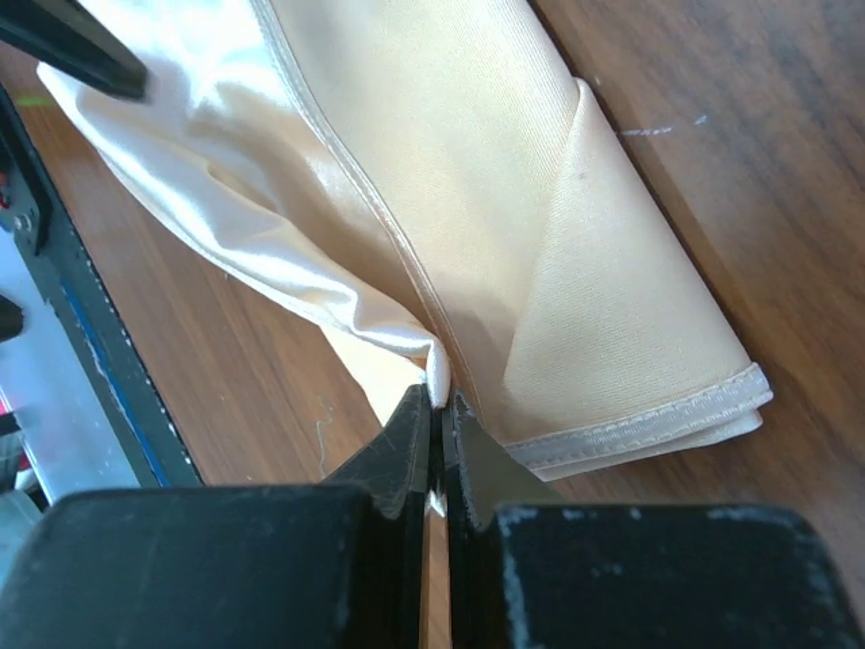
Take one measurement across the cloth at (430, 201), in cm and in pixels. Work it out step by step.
Actual span: about 10.0 cm
Edges: (321, 325), (559, 57)
Span in pixels = sqrt((559 - 321)^2 + (325 - 57)^2) = 358 px
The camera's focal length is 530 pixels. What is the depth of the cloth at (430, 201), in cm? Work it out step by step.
Depth = focal length * actual span / span in pixels = 530 * 10.0 / 358 = 14.8 cm
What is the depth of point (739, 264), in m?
0.112
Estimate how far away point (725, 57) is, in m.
0.103
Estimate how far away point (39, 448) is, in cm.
68.4
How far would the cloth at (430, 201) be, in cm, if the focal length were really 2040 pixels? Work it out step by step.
Depth = focal length * actual span / span in pixels = 2040 * 10.0 / 358 = 57.0 cm
